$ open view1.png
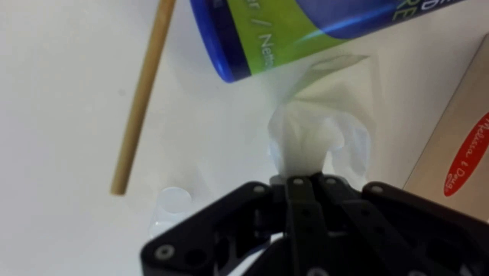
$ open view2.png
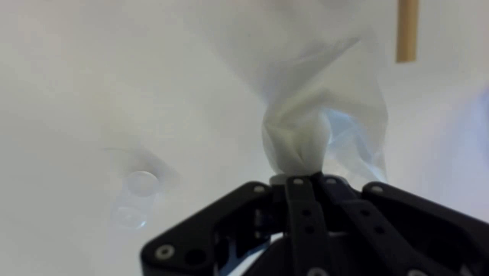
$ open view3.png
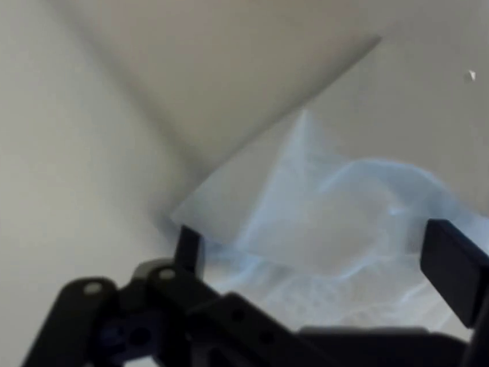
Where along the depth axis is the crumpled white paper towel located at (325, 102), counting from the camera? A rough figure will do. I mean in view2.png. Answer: 6 inches
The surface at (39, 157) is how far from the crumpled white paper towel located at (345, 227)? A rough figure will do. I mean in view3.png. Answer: 5 inches
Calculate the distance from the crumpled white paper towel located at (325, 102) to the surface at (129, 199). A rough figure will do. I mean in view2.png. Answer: 6 inches
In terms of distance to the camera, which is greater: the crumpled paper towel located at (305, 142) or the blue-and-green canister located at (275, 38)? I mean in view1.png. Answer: The crumpled paper towel
